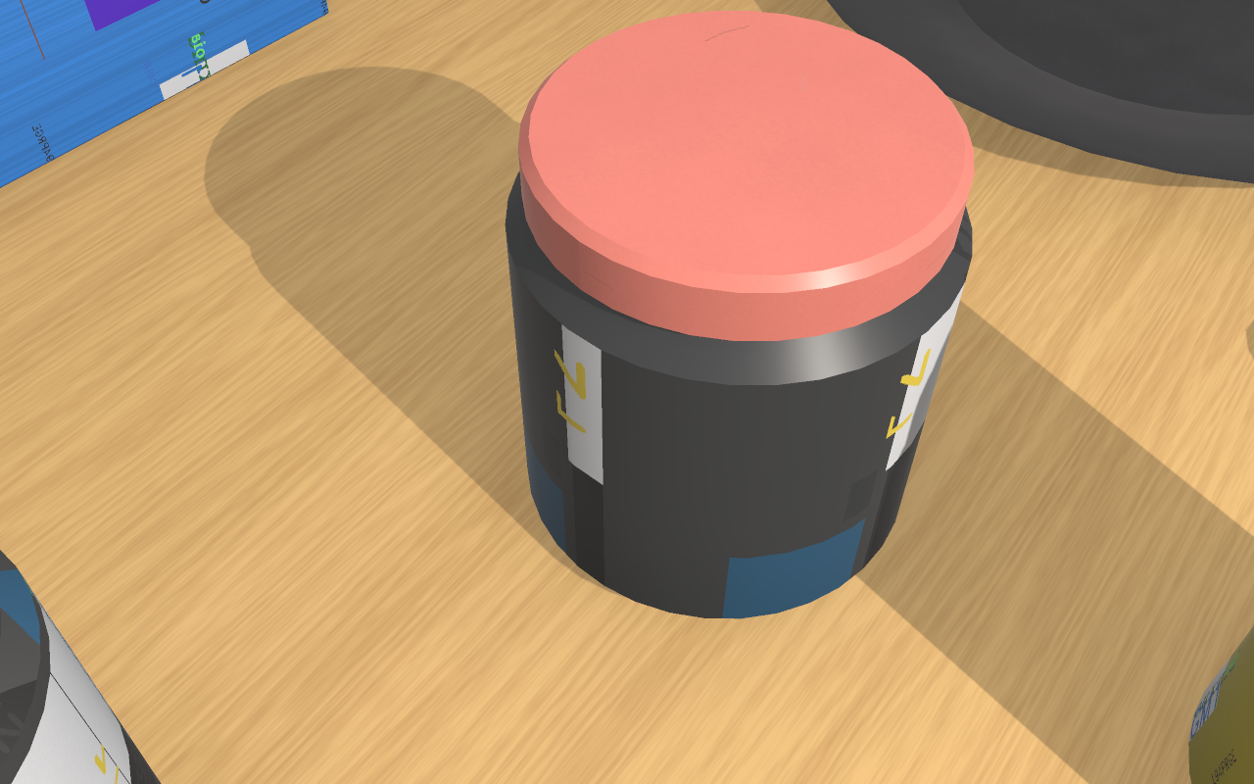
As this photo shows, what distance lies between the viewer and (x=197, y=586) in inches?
10.71

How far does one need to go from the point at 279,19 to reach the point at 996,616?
30.3 centimetres

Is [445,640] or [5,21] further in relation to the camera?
[5,21]

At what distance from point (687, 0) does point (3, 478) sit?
0.276 meters

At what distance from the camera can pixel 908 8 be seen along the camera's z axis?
16.23 inches

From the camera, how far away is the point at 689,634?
10.42 inches

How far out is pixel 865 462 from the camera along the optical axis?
23.1cm

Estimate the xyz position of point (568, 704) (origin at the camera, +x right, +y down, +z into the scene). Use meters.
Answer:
(-0.012, 0.065, 0.254)

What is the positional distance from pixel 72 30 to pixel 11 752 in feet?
0.868

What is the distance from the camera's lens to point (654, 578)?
25.4 cm

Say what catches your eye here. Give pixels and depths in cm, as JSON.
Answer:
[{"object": "jar", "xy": [732, 303], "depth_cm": 19.5}]

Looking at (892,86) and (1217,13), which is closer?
(892,86)

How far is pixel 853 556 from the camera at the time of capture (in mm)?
259

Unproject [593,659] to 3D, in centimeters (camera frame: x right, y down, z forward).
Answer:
(-0.7, 5.7, 26.1)

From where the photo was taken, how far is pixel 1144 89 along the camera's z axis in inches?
15.51

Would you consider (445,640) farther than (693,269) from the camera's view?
Yes

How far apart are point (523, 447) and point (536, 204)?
101 mm

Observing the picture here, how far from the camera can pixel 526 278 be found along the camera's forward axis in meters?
0.220
